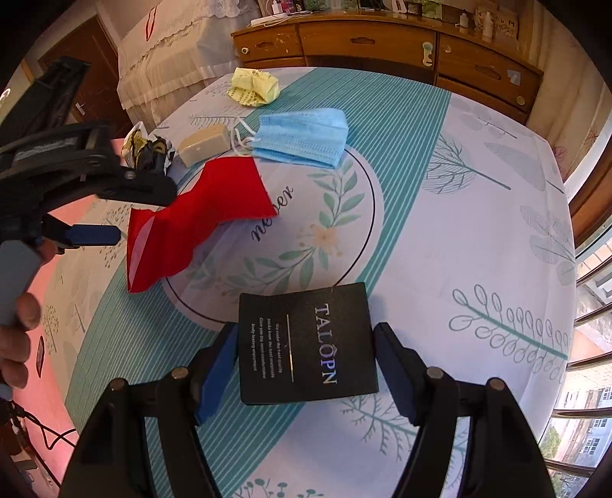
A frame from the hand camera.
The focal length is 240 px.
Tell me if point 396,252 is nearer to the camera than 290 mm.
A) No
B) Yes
B)
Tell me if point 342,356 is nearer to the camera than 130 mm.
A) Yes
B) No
A)
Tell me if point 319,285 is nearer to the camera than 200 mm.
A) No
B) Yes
B)
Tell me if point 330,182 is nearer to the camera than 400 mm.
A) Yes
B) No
A)
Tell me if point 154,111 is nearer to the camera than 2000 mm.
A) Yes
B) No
A)
